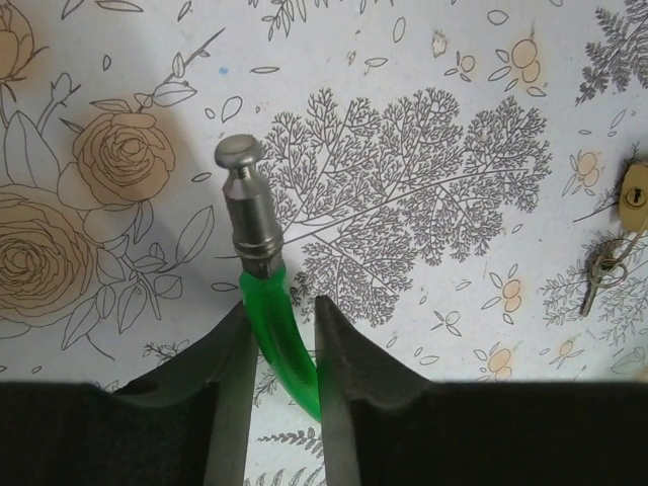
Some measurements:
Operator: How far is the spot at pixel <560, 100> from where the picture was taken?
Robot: Close to 17.5 centimetres.
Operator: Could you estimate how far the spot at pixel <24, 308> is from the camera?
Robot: Roughly 12.0 centimetres from the viewpoint.
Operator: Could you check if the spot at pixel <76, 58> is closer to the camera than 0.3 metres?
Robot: Yes
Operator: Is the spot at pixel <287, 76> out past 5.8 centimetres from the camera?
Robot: Yes
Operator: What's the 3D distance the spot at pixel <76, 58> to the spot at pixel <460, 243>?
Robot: Close to 14.5 centimetres.
